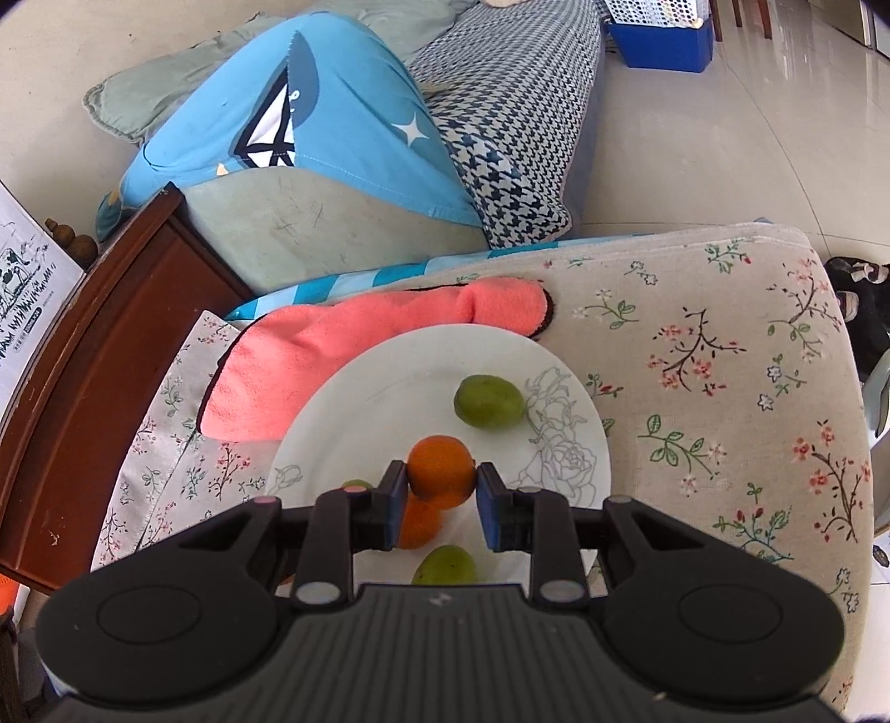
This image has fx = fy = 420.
Q1. Of the green fruit at <489, 402> and the pink towel at <334, 357>, which is a longer way from the camera?
A1. The pink towel

Q2. Looking at the green fruit at <489, 402>, how wide is it?
A2. 3.6 centimetres

Q3. If you stretched a string from the green fruit at <489, 402> straight to the pink towel at <334, 357>, how long would it be?
A3. 13.6 centimetres

